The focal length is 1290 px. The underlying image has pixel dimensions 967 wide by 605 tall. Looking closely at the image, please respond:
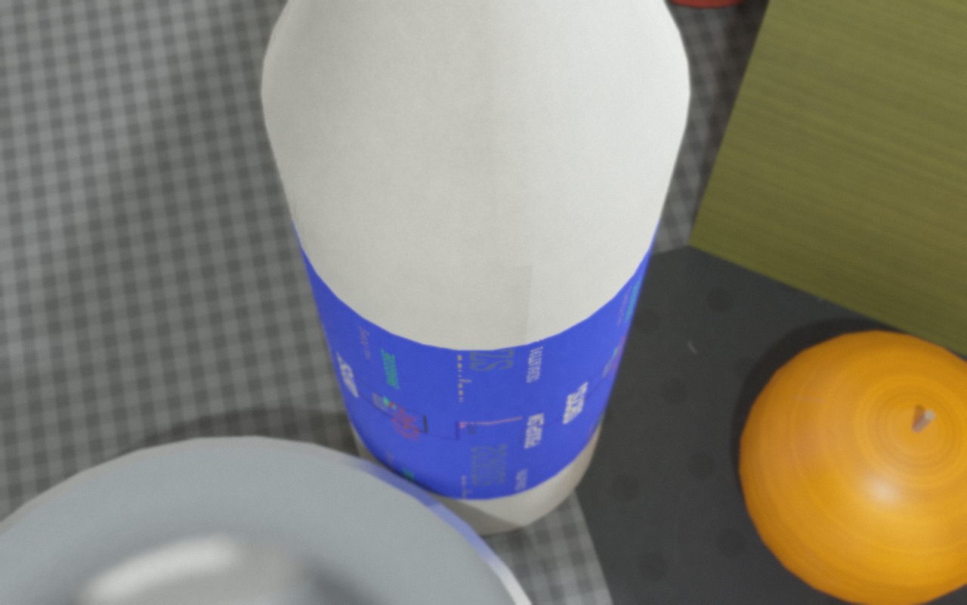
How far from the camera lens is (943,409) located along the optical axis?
32.9 cm

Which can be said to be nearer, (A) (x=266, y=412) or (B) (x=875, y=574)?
(B) (x=875, y=574)

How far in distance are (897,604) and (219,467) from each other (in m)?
0.185

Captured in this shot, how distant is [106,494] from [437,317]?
0.150 m

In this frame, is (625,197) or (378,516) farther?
(378,516)

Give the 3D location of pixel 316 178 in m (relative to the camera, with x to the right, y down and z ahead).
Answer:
(-0.028, -0.021, 0.214)

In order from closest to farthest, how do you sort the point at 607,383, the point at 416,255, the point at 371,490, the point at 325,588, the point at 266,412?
the point at 416,255, the point at 607,383, the point at 371,490, the point at 325,588, the point at 266,412

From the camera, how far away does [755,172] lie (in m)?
0.370

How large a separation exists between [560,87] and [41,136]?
295 millimetres

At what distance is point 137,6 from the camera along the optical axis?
0.461 meters

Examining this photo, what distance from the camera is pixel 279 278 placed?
0.418 meters

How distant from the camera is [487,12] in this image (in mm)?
181

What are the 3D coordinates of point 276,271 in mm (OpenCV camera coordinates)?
(-68, -10, 419)

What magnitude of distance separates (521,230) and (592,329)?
0.055m

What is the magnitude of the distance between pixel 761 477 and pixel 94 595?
186 millimetres

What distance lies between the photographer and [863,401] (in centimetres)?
33.0

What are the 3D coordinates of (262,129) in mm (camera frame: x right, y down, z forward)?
(-76, -59, 440)

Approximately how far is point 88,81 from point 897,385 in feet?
0.945

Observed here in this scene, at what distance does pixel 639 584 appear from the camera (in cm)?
37.8

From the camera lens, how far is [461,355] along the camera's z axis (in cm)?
24.9

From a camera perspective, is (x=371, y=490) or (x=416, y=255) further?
(x=371, y=490)

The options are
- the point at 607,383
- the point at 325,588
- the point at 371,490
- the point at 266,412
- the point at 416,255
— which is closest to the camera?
the point at 416,255

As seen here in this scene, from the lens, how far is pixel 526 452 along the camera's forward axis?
315mm
